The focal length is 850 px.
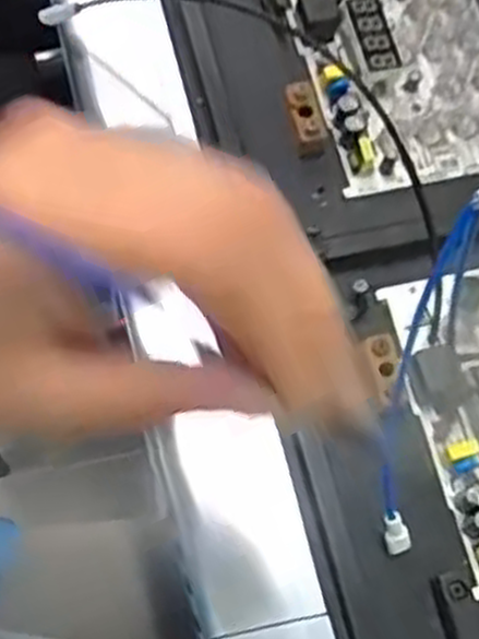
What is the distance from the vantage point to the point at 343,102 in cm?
40.4

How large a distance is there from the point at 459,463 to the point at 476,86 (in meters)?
0.184

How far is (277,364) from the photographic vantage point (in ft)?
0.552

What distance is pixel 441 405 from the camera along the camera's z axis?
0.358 meters

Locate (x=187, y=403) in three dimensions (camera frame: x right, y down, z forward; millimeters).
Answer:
(-11, 19, 183)

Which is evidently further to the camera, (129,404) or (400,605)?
(400,605)

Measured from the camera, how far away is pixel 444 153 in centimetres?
41.6

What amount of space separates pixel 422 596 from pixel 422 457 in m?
0.057

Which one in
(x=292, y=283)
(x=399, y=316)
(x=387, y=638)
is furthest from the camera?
(x=399, y=316)

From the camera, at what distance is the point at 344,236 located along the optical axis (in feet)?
1.249

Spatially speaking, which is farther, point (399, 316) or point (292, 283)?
point (399, 316)

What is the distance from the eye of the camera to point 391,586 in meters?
0.327

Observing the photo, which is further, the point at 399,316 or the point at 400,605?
the point at 399,316

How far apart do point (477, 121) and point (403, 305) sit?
0.100 metres

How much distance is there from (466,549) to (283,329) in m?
0.211

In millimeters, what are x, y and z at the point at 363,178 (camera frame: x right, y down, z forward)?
(55, -61, 407)

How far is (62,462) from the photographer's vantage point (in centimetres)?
108.4

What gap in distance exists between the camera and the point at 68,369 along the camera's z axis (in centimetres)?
18.1

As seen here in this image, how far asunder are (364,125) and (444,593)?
0.679 feet

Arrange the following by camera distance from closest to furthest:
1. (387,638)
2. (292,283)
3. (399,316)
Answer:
(292,283)
(387,638)
(399,316)

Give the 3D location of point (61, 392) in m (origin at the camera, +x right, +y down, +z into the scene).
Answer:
(-0.039, 0.016, 0.184)

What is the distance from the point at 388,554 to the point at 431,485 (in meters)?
0.035

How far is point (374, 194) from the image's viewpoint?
40.3cm
